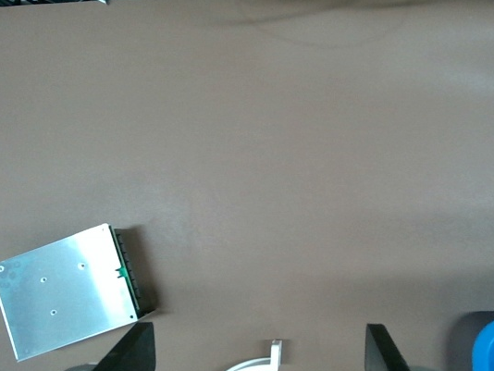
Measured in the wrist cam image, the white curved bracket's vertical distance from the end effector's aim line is 10.4 cm down.
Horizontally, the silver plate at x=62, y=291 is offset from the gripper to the left.
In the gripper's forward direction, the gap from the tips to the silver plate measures 17.7 cm.
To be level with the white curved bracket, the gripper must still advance 17.0 cm.
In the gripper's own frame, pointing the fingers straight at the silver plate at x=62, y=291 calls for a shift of 20.3 cm left and 3.5 cm down.
